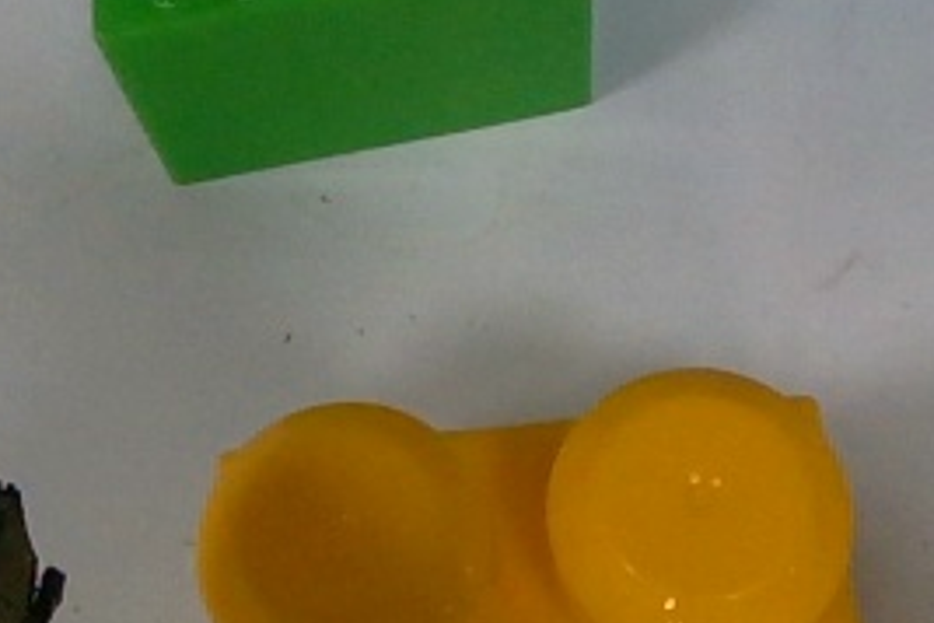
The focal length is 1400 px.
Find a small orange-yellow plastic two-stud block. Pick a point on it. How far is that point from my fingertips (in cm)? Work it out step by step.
Where the fingertips would meet: pixel (594, 534), depth ~ 10.2 cm
Small orange-yellow plastic two-stud block: pixel (617, 589), depth ~ 11.7 cm
Forward = object depth - fingertip depth = 11.7 - 10.2 = 1.5 cm
Right of the fingertips ~ 0.4 cm
Down from the fingertips ~ 0.8 cm
Distance = sqrt(forward**2 + right**2 + down**2) = sqrt(1.5**2 + 0.4**2 + 0.8**2) = 1.7 cm
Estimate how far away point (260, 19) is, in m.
0.17
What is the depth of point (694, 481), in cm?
11.8
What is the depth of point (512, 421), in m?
0.18
